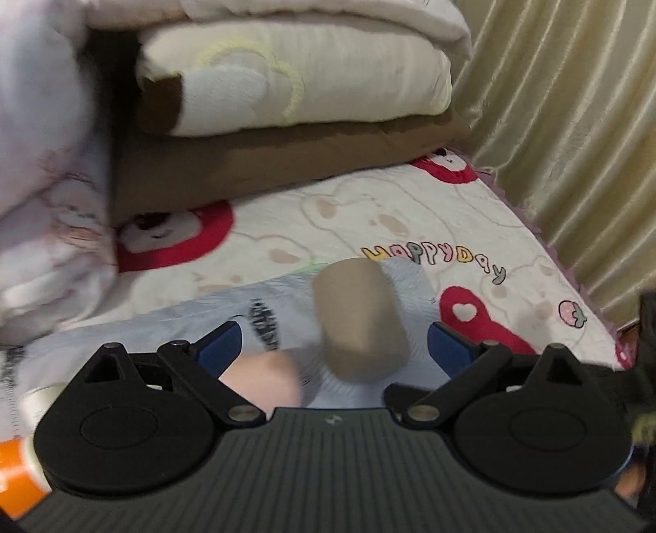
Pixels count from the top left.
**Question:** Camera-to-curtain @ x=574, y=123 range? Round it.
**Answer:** In camera coordinates, the curtain @ x=574, y=123 has a depth of 22 inches.

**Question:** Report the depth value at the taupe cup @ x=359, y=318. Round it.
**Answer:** The distance from the camera to the taupe cup @ x=359, y=318 is 10 inches.

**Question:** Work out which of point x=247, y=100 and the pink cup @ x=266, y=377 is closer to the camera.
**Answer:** Of the two, point x=247, y=100 and the pink cup @ x=266, y=377, the one nearest the camera is the pink cup @ x=266, y=377.

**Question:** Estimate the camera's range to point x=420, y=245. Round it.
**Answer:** Looking through the camera, point x=420, y=245 is about 18 inches away.

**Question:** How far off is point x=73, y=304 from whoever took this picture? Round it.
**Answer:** The camera depth at point x=73, y=304 is 9 inches.

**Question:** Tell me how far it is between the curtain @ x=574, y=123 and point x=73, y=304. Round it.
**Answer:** The distance separating the curtain @ x=574, y=123 and point x=73, y=304 is roughly 42 inches.

